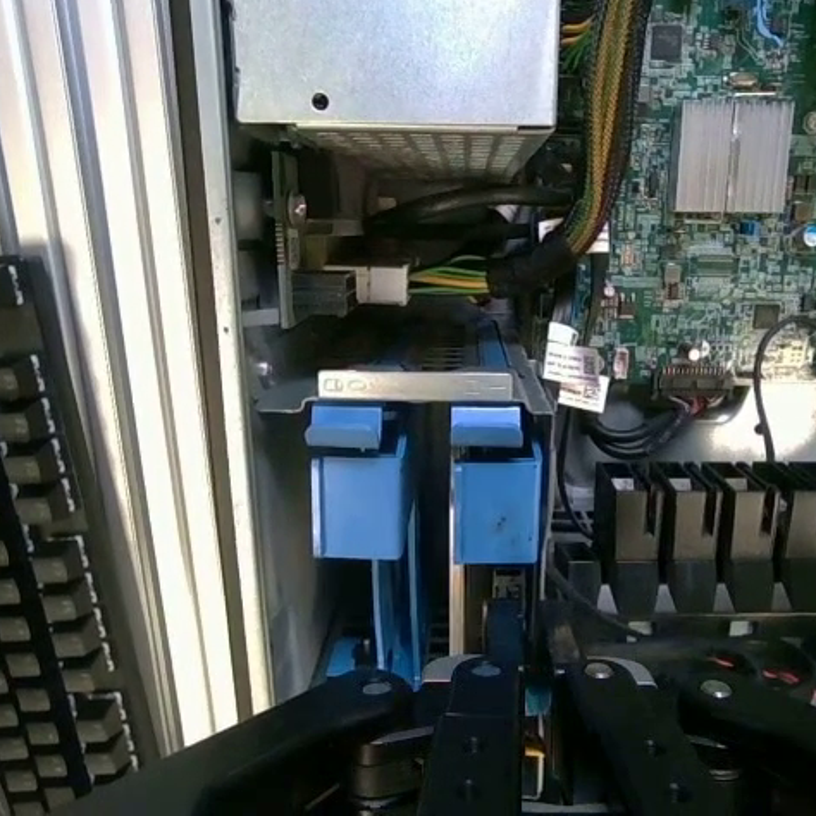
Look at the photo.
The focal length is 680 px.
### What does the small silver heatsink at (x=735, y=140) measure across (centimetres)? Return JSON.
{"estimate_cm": 4.4}

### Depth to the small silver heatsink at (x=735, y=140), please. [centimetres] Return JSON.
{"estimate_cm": 26.5}

